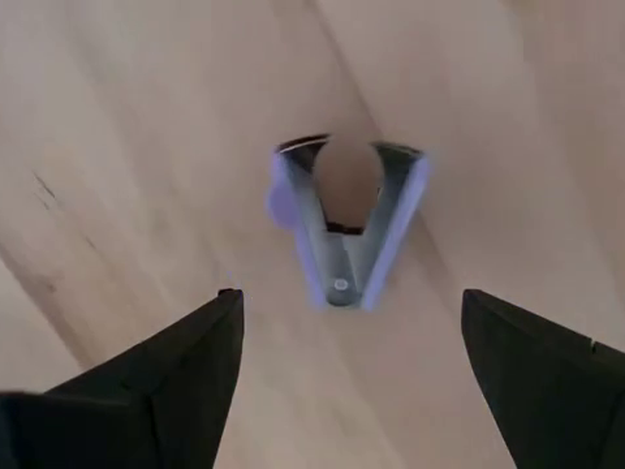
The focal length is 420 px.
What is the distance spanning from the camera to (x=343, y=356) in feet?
0.496

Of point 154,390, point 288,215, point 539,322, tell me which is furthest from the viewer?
point 288,215

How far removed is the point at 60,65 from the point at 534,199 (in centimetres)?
15.8

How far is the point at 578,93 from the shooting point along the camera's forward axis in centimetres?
12.5

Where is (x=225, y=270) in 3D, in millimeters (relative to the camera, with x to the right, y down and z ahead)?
(-30, 13, 147)

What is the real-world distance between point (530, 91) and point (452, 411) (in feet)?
0.368

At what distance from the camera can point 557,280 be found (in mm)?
138

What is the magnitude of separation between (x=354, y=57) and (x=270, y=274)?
75 mm

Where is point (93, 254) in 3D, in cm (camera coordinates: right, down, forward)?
(-7.8, 0.7, 15.0)

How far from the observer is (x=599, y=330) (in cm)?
14.1

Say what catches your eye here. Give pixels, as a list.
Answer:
- purple staple remover [347, 224]

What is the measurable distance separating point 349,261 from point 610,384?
0.076 metres

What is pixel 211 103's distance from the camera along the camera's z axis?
13.5 centimetres

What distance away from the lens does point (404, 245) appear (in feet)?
0.459

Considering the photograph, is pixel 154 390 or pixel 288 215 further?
pixel 288 215

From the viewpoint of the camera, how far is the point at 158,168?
141 mm

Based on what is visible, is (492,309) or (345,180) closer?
(492,309)

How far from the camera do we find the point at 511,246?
13.7 centimetres
